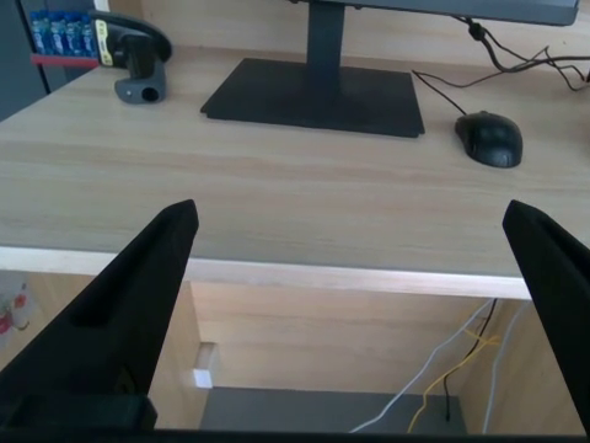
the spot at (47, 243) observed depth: 0.257 m
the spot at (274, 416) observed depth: 1.073 m
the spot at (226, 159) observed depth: 0.352 m
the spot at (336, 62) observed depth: 0.466 m
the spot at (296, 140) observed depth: 0.387 m
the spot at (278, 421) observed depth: 1.065 m
